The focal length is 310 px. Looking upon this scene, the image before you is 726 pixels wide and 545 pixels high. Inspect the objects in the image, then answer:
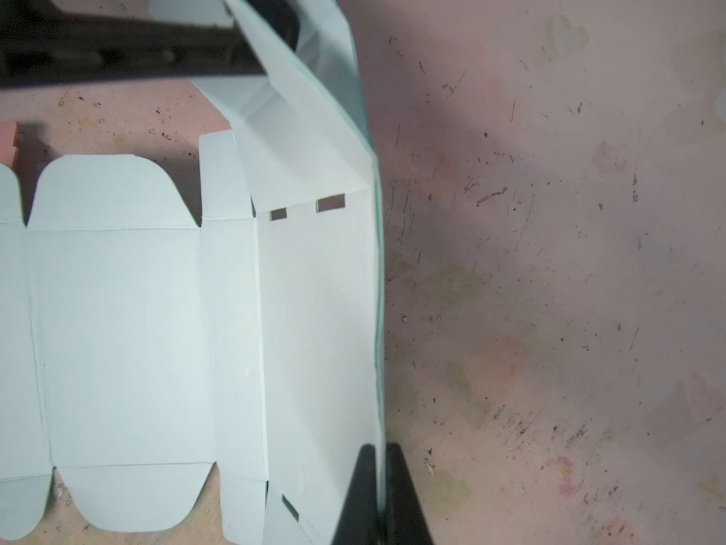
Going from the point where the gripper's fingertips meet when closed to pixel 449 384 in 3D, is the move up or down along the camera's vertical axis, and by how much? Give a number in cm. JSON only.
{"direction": "down", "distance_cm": 2.3}

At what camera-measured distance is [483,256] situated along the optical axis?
0.763 ft

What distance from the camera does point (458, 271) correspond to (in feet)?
0.755

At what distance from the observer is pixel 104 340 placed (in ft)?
0.617

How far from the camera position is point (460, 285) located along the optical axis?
229 millimetres

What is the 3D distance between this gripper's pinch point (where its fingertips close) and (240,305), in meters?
0.120

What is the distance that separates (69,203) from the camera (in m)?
0.193

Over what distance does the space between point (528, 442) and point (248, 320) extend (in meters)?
0.214

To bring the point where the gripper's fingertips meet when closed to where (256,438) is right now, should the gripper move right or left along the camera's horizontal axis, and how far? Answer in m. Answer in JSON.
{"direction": "left", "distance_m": 0.065}

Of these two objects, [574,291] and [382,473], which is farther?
[574,291]

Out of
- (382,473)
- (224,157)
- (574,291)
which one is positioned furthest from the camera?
(574,291)

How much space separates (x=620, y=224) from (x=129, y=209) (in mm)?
354

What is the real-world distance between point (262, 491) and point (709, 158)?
421mm

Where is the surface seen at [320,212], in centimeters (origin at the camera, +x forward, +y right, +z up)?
(11.4, -1.5, 2.0)

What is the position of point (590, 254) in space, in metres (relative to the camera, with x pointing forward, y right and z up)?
(0.238, 0.182, 0.013)

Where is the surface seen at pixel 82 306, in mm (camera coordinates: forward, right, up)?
(188, -165, -19)

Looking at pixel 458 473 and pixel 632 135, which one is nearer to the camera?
pixel 458 473

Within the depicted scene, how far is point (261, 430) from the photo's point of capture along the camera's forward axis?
0.574 ft

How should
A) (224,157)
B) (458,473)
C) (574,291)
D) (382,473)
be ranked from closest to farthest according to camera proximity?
(382,473) → (224,157) → (458,473) → (574,291)

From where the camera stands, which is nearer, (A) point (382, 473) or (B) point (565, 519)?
(A) point (382, 473)

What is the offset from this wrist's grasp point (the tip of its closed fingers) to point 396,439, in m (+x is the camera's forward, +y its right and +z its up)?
(0.122, 0.021, -0.057)

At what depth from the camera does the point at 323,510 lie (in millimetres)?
121

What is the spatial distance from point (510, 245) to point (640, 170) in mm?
133

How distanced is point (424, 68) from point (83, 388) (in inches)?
12.11

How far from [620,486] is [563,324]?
0.402ft

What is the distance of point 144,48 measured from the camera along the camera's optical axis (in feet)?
0.258

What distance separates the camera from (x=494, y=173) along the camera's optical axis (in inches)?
9.47
